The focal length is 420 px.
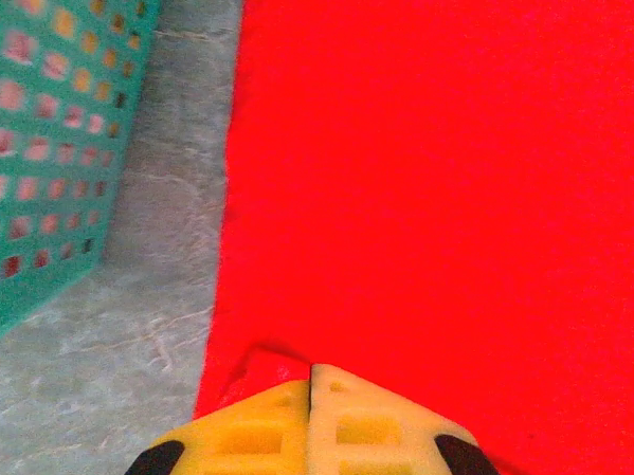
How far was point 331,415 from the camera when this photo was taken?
71 mm

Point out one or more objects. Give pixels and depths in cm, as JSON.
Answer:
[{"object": "red t-shirt", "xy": [448, 170], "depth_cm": 14.7}]

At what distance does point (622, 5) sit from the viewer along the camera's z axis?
137 mm

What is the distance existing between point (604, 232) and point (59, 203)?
0.575 ft

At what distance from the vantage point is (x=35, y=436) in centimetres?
17.9

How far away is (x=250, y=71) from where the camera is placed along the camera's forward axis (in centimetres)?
15.5

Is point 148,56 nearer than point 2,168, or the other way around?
point 2,168

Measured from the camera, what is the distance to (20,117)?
95mm

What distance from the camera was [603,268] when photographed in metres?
0.142

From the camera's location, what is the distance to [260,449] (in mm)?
73

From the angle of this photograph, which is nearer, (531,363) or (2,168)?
(2,168)

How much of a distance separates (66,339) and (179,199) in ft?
0.261

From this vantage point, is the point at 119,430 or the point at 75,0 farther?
the point at 119,430

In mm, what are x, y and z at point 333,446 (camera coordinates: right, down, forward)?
(2, 31, 62)

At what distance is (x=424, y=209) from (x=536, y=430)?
0.087 meters

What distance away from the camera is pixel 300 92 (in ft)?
0.500

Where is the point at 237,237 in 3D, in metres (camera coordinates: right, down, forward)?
(-0.030, 0.000, 0.159)

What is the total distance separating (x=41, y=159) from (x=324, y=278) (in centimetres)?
9.6
